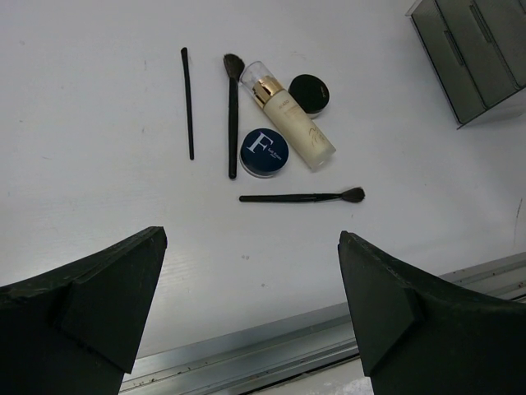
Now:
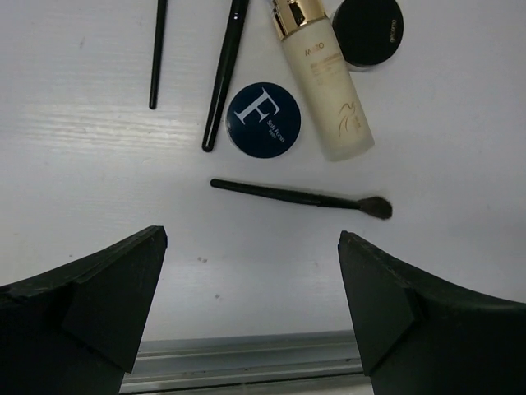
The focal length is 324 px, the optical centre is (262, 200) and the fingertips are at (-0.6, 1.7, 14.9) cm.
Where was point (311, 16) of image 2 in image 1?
[276, 89]
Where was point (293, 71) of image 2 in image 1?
[274, 122]
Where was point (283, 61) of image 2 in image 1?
[266, 119]
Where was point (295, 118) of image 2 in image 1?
[284, 145]
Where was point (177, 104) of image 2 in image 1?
[207, 154]
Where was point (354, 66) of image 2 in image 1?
[308, 113]
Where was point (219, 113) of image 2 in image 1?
[235, 154]
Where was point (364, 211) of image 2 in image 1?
[345, 198]
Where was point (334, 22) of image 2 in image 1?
[289, 92]
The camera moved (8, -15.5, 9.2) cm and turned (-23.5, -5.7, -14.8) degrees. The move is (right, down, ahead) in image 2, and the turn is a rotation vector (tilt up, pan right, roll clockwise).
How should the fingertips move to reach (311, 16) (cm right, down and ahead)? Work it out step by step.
Match in image 1: (276, 89)
Lens distortion: small
Without the rotation = (276, 89) rotated by (23.5, 5.7, 14.8) degrees = (374, -82)
Disparity in y = -82 − 16 = -98 px
Pixels from centre = -82 − 200 = -282 px
Depth = (focal length × move down − pixels from centre × move ahead) / disparity = (324 × (-15.5) − (-282) × 9.2) / (-98) = (-5022 − (-2594.4)) / (-98) = -2427.6 / (-98) = 24.8 cm
Right of the camera ≈ 3.7 cm
Down from the camera ≈ -14.3 cm
Offset = (right, down, depth) − fingertips = (3.7, -14.3, 24.8) − (-0.6, 1.7, 14.9) = (4.3, -16.0, 9.9) cm
Between the fingers? no
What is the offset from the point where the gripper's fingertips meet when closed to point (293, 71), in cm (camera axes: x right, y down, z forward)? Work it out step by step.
Match in image 1: (274, 122)
Lens distortion: small
Without the rotation = (274, 122) rotated by (23.5, 5.7, 14.8) degrees = (357, -33)
Disparity in y = -33 − 71 = -104 px
Pixels from centre = -33 − 200 = -233 px
Depth = (focal length × move down − pixels from centre × move ahead) / disparity = (324 × (-15.5) − (-233) × 9.2) / (-104) = (-5022 − (-2143.6)) / (-104) = -2878.4 / (-104) = 27.7 cm
Right of the camera = (x − centre x) × depth / focal length = (293 − 262) × 27.7 / 324 = 2.7 cm
Down from the camera = (y − centre y) × depth / focal length = (71 − 200) × 27.7 / 324 = -11.0 cm
Offset = (right, down, depth) − fingertips = (2.7, -11.0, 27.7) − (-0.6, 1.7, 14.9) = (3.3, -12.7, 12.8) cm
Between the fingers? no
